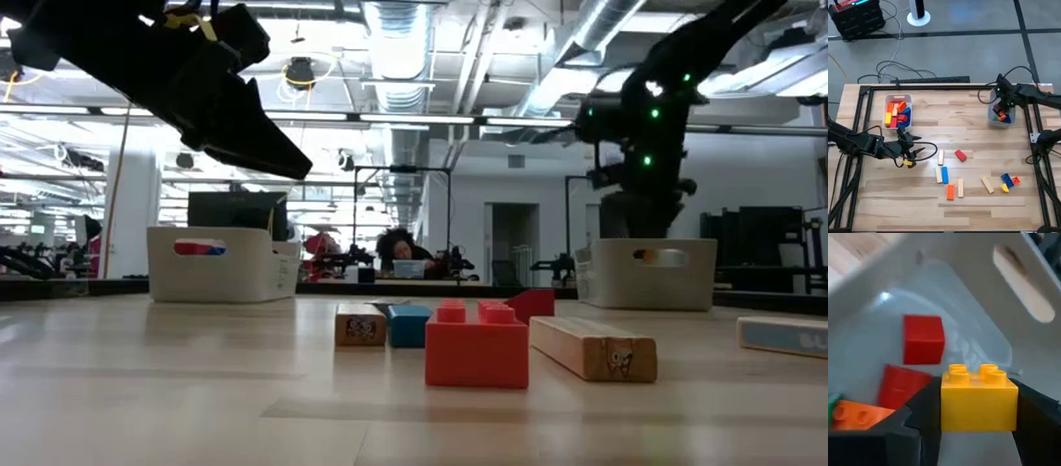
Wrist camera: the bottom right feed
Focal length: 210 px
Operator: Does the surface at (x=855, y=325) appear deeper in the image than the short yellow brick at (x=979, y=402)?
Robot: Yep.
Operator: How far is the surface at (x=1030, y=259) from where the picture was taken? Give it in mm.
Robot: The camera is 116 millimeters from the surface at (x=1030, y=259).
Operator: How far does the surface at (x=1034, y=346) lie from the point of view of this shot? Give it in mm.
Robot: Around 161 millimeters.
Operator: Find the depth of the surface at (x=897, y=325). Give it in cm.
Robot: The surface at (x=897, y=325) sits about 17.3 centimeters away.
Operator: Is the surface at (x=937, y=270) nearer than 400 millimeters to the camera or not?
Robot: Yep.
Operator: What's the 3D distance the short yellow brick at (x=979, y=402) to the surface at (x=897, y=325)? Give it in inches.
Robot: approx 4.3 inches
